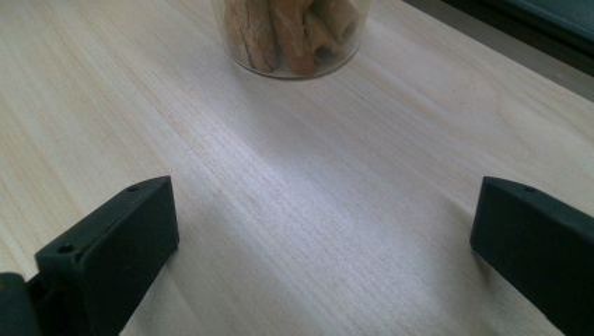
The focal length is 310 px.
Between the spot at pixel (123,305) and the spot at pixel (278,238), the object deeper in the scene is the spot at pixel (278,238).
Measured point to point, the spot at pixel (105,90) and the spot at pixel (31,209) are 5.3 cm apart.
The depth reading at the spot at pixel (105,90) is 12.5 cm.
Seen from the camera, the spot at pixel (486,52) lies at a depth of 13.4 cm.
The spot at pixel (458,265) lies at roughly 9.3 cm from the camera.
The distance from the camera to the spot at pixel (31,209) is 10.1 cm.
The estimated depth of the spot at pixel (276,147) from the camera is 11.2 cm.
